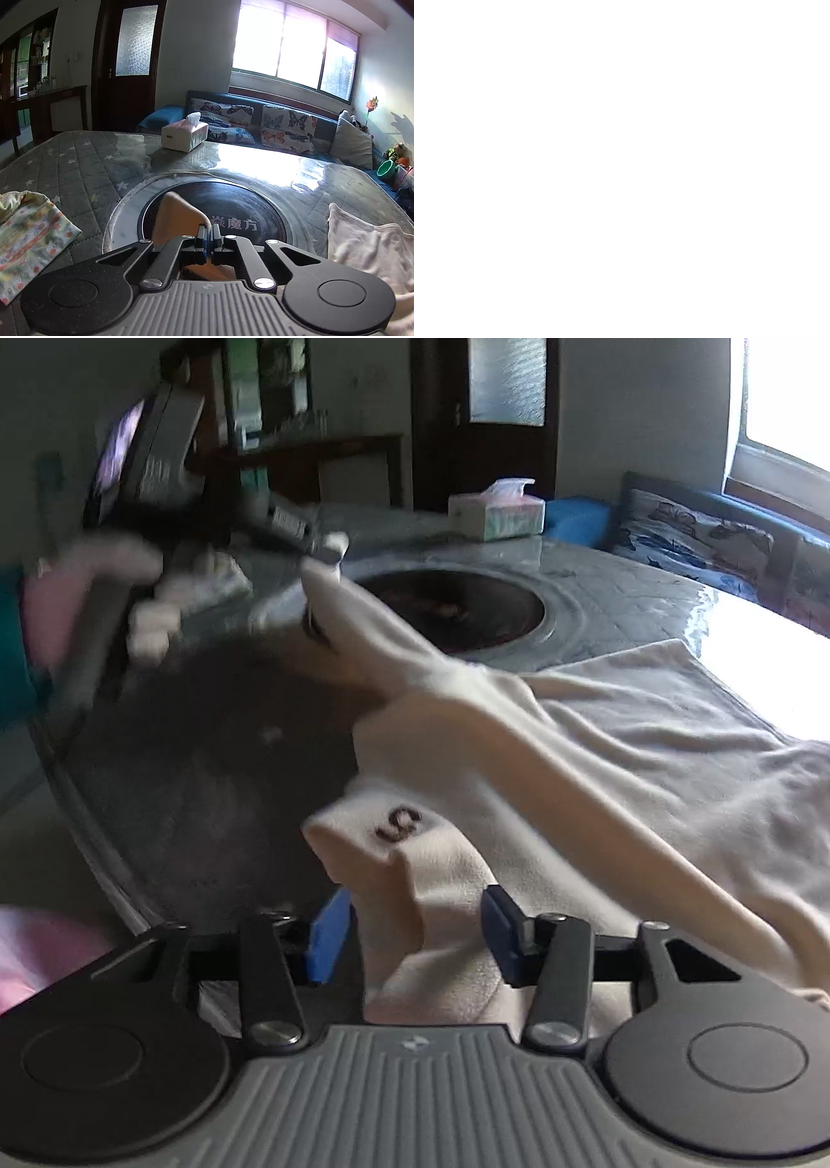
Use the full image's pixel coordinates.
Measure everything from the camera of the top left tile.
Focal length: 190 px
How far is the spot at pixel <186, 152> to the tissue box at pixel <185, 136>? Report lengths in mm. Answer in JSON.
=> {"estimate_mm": 44}
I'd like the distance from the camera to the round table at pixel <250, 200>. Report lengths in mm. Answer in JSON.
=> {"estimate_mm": 340}
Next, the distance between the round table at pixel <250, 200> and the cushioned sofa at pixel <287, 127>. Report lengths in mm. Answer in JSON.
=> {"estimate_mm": 1620}
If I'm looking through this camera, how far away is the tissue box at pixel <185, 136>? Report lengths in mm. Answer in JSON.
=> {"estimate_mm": 457}
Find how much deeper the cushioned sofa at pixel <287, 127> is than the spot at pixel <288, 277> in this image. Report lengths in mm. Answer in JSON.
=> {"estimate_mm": 1635}
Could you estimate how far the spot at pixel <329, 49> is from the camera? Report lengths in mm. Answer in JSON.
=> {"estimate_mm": 1934}
